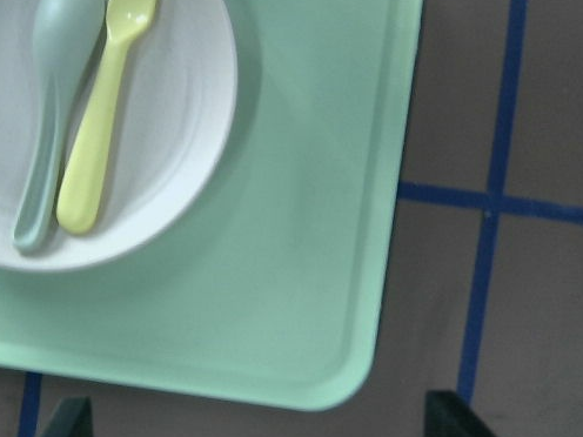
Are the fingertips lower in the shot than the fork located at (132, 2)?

Yes.

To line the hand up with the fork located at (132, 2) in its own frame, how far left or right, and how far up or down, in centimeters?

It's 5.8 centimeters left and 15.5 centimeters up in the gripper's frame.

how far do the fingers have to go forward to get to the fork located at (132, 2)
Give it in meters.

About 0.153 meters along the axis.

